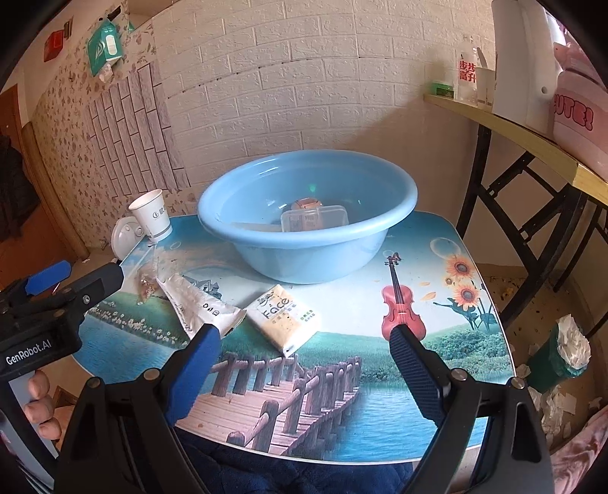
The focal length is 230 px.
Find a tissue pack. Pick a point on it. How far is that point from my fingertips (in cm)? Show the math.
Where the fingertips would meet: at (306, 325), depth ≈ 12.9 cm
Tissue pack: at (283, 319), depth ≈ 20.1 cm
Forward = object depth − fingertip depth = 20.1 − 12.9 = 7.2 cm
Right of the fingertips ≈ -2.0 cm
Down from the fingertips ≈ 1.6 cm
Distance = √(forward² + right² + down²) = √(7.2² + (-2.0)² + 1.6²) = 7.6 cm
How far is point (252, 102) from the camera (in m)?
0.60
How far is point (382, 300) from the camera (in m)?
0.23
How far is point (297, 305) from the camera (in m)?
0.21
